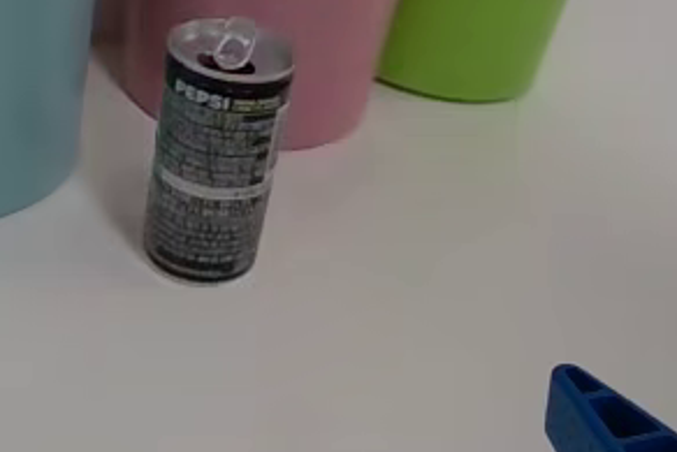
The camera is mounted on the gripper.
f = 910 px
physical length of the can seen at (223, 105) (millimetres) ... 112
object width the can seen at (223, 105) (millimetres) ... 49
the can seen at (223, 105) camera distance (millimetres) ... 349
